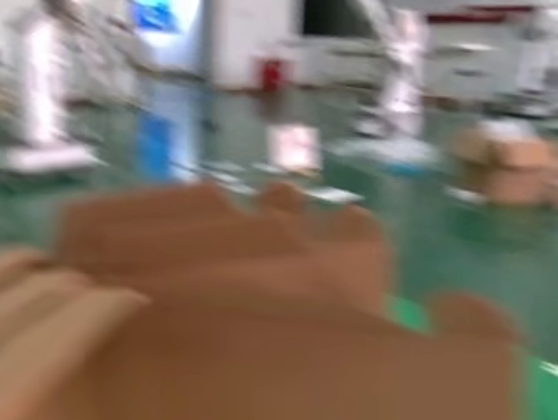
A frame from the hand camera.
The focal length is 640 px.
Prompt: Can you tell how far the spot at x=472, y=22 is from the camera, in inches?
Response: 220.6 in.

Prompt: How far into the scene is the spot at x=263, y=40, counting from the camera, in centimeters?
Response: 765.8 cm, roughly.

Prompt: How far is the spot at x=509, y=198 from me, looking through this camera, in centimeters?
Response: Maybe 382.3 cm.

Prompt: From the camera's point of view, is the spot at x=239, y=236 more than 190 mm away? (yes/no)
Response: Yes

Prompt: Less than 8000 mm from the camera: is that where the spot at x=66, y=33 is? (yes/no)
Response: Yes

